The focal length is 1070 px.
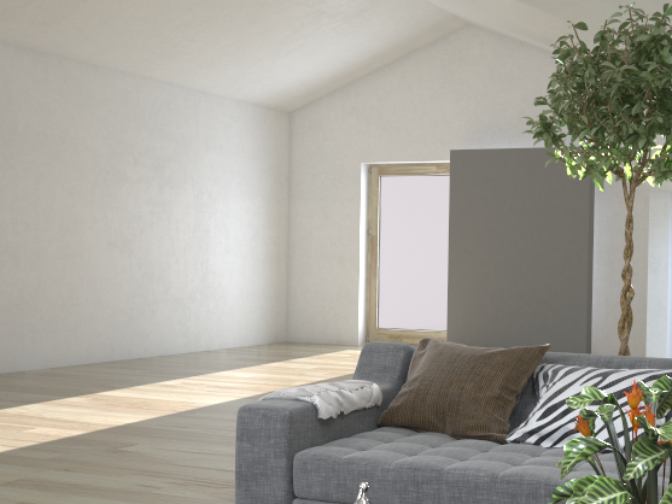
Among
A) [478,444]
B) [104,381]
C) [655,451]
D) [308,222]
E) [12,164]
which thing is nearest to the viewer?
[655,451]

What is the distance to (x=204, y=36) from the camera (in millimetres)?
10424

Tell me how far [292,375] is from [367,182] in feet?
13.2

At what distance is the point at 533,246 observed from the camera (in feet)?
36.9

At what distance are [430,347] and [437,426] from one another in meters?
0.35

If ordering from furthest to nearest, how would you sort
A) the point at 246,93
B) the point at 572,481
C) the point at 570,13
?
the point at 246,93, the point at 570,13, the point at 572,481

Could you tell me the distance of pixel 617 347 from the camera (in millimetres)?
11093

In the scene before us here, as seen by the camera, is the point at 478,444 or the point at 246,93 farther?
the point at 246,93

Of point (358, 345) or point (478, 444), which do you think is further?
point (358, 345)

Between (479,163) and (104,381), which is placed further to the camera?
(479,163)

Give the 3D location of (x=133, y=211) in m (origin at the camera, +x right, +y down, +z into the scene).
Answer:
(-1.94, -0.39, 10.81)

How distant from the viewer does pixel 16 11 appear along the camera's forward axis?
900 cm

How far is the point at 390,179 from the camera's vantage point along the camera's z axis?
1274 cm

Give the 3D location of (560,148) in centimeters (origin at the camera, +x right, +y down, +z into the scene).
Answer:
(87, -40, 409)

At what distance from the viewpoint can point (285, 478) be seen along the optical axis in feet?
11.1

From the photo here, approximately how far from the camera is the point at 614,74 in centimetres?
377

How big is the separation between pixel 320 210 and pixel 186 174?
2020mm

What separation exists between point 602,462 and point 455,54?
371 inches

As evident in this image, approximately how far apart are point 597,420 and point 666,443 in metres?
1.50

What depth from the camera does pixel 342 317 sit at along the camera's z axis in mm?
12796

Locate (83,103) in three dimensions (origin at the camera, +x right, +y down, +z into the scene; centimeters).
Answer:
(-227, -135, 1023)

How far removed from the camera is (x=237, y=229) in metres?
12.3

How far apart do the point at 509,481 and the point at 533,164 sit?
8575mm
